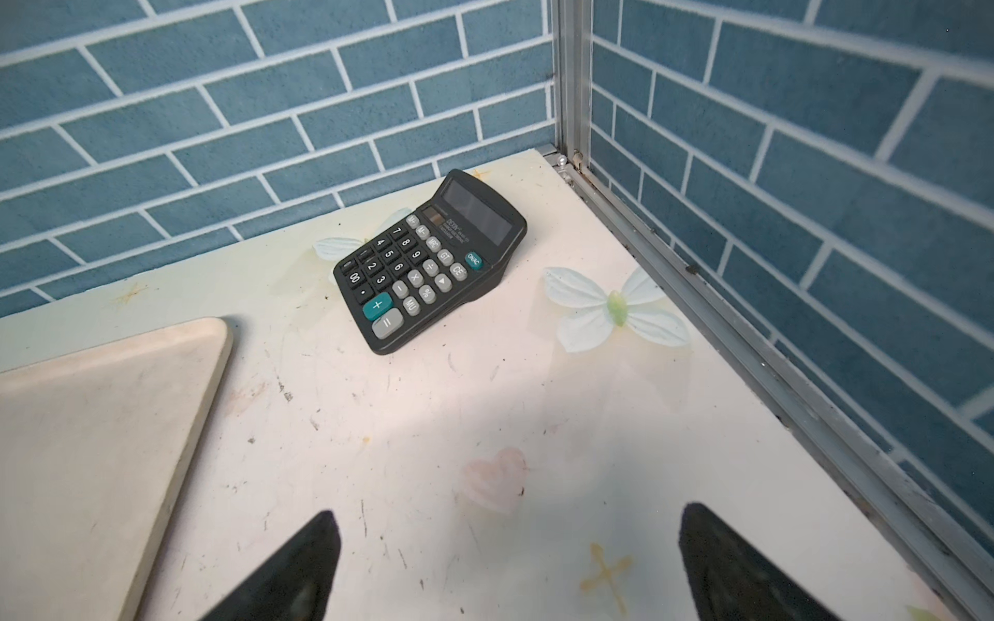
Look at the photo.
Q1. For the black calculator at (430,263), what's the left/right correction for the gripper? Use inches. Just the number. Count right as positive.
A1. -2.2

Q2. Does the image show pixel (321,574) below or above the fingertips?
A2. below

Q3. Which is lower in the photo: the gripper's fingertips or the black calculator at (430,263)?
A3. the gripper's fingertips

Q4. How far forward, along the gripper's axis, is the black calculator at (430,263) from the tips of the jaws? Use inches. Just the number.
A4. 8.3

